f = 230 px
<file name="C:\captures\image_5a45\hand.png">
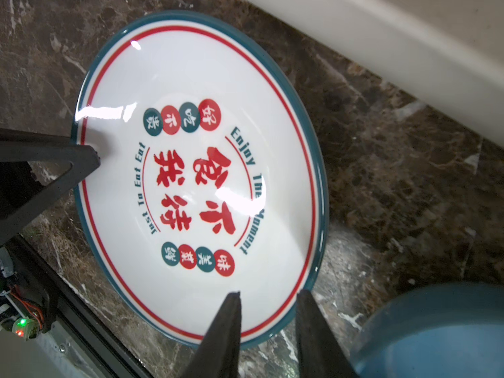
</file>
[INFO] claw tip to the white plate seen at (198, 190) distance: 3.5 inches
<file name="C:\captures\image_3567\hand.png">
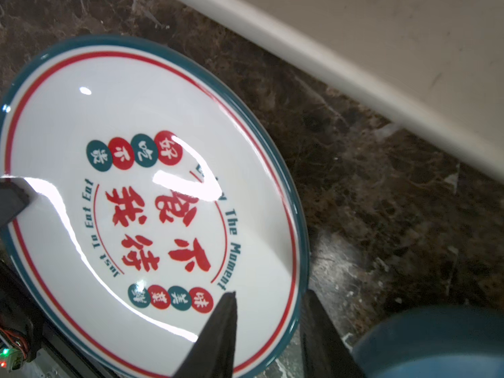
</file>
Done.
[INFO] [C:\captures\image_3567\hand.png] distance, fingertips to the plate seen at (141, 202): 3.8 inches
